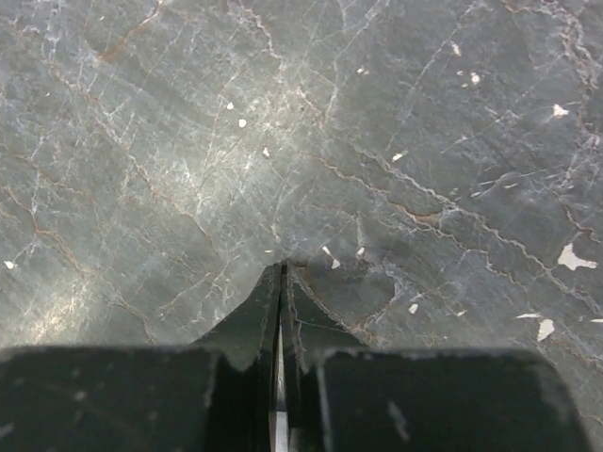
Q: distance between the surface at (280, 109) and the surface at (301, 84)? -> 0.4 inches.
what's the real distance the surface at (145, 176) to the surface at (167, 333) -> 2.6 inches.
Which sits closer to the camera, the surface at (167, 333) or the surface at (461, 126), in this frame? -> The surface at (461, 126).
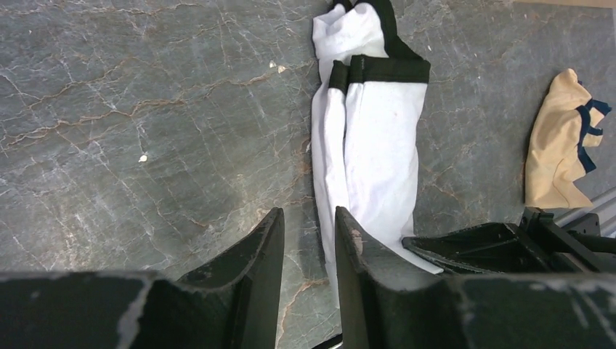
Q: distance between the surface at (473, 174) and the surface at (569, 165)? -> 6.1 inches.
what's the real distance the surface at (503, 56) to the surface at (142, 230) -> 16.0 inches.
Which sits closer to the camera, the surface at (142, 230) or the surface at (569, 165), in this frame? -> The surface at (142, 230).
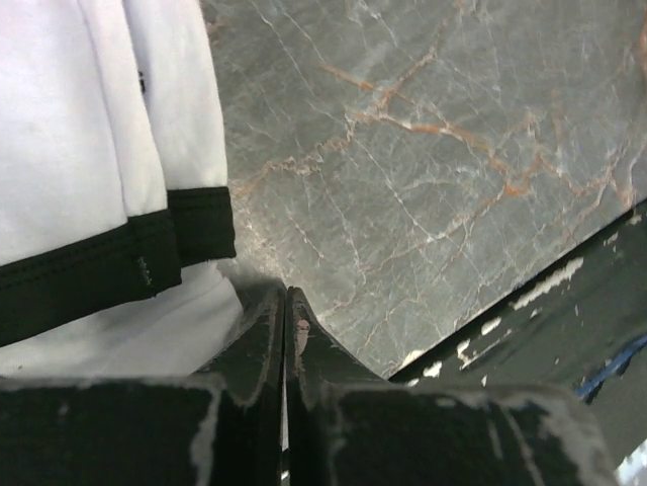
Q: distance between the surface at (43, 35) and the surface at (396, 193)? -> 4.8 inches.
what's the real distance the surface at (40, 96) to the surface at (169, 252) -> 1.9 inches.
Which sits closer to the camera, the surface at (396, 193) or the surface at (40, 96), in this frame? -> The surface at (40, 96).
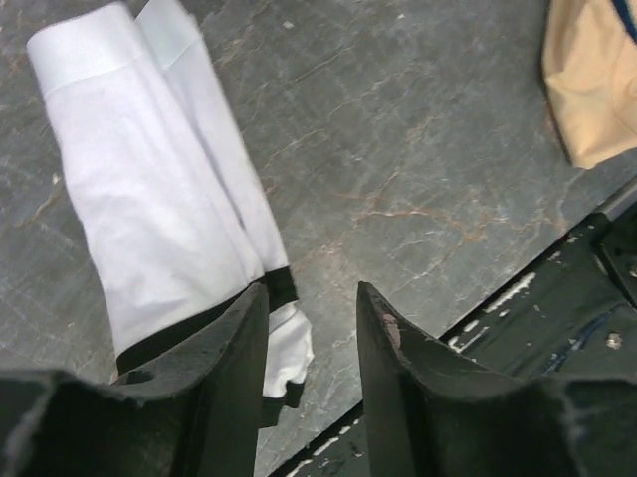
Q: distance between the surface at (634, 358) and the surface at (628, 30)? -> 9.1 inches.
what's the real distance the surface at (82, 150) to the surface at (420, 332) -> 7.9 inches.
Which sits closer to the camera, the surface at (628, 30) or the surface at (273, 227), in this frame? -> The surface at (273, 227).
